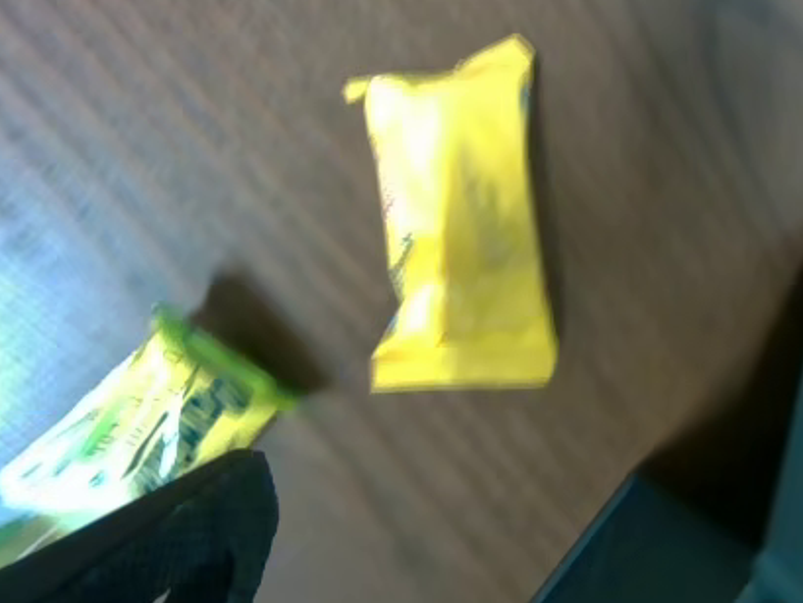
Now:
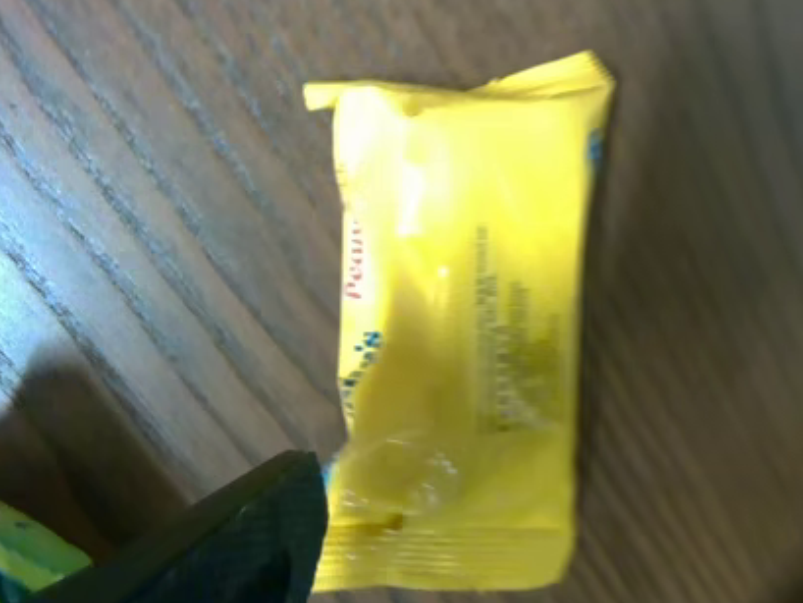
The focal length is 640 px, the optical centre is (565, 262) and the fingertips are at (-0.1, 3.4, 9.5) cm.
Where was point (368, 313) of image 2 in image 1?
[402, 218]
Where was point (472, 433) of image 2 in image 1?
[475, 276]
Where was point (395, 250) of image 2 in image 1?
[413, 177]
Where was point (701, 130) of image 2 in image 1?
[601, 78]
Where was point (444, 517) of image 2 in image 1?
[468, 332]
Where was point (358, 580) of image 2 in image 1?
[422, 381]
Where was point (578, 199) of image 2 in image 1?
[518, 129]
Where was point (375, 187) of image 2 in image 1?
[396, 140]
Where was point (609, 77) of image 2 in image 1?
[529, 53]
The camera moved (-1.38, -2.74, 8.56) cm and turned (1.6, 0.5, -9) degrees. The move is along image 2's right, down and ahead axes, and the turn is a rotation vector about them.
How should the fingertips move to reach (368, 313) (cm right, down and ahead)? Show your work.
In image 1: (402, 218)
Lens distortion: small
Without the rotation = (402, 218) rotated by (-1.6, -0.5, 9) degrees = (404, 210)
Disparity in y = 210 - 313 = -103 px
Pixels from centre = 210 - 262 = -52 px
Depth = (focal length × move down - pixels from centre × move ahead) / disparity = (640 × (-2.74) - (-52) × 8.56) / (-103) = (-1753.6 - (-445.12)) / (-103) = -1308.48 / (-103) = 12.7 cm
Right of the camera = (x - centre x) × depth / focal length = (368 - 565) × 12.7 / 640 = -3.9 cm
Down from the camera = (y - centre y) × depth / focal length = (313 - 262) × 12.7 / 640 = 1.0 cm
From the fingertips = (right, down, depth) - fingertips = (-3.9, 1.0, 12.7) - (-0.1, 3.4, 9.5) = (-3.8, -2.4, 3.2) cm
Between the fingers? no
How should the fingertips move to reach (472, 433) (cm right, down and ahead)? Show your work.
In image 1: (475, 276)
Lens distortion: small
Without the rotation = (475, 276) rotated by (-1.6, -0.5, 9) degrees = (467, 279)
Disparity in y = 279 - 433 = -154 px
Pixels from centre = 279 - 262 = 17 px
Depth = (focal length × move down - pixels from centre × move ahead) / disparity = (640 × (-2.74) - 17 × 8.56) / (-154) = (-1753.6 - 145.52) / (-154) = -1899.12 / (-154) = 12.3 cm
Right of the camera = (x - centre x) × depth / focal length = (472 - 565) × 12.3 / 640 = -1.8 cm
Down from the camera = (y - centre y) × depth / focal length = (433 - 262) × 12.3 / 640 = 3.3 cm
From the fingertips = (right, down, depth) - fingertips = (-1.8, 3.3, 12.3) - (-0.1, 3.4, 9.5) = (-1.7, -0.1, 2.8) cm
Between the fingers? no
